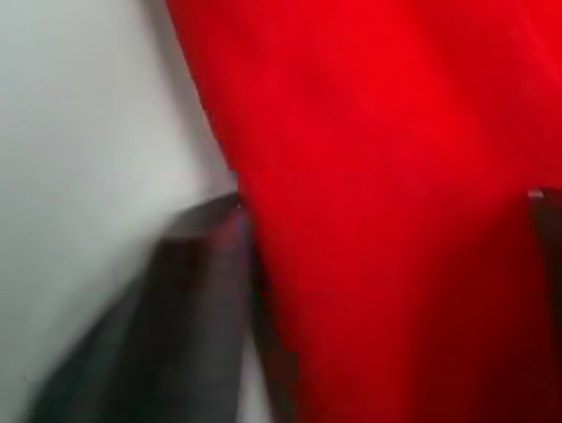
Query: How far from the camera would you say the surface at 176,10 is?
Result: 0.100 meters
Query: What's the camera's distance to the surface at 464,206?
Result: 0.095 meters
Query: how far between the surface at 500,161 and the surface at 553,135
Result: 0.009 meters
